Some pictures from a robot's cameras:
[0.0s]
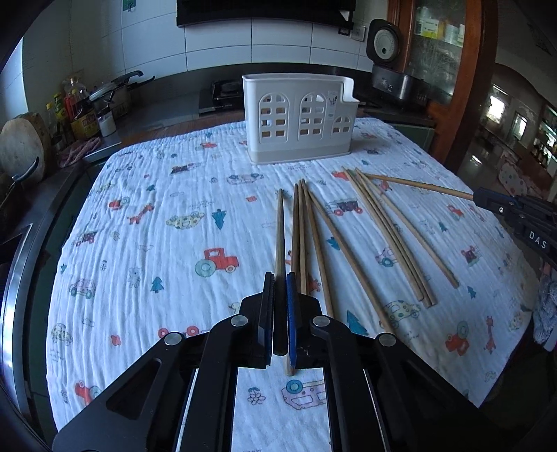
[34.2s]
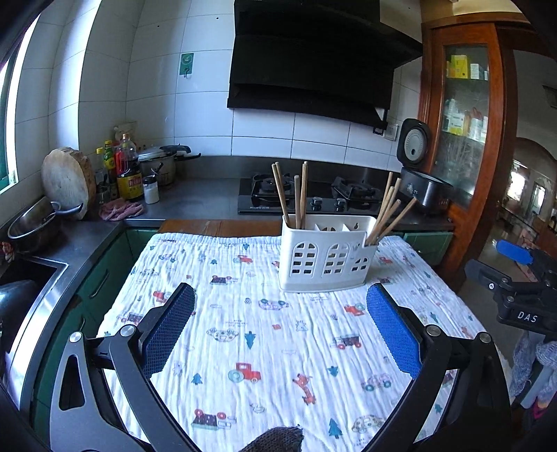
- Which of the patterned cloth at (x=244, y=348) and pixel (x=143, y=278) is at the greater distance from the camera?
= pixel (x=143, y=278)
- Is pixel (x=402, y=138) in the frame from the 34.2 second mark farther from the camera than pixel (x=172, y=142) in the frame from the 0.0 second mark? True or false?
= True
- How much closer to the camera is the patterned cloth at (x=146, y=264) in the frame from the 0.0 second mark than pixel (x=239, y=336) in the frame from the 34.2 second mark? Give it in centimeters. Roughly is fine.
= 10
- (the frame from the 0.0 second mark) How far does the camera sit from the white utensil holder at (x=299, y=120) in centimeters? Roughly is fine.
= 31
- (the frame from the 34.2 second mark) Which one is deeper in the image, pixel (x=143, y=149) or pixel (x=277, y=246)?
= pixel (x=143, y=149)
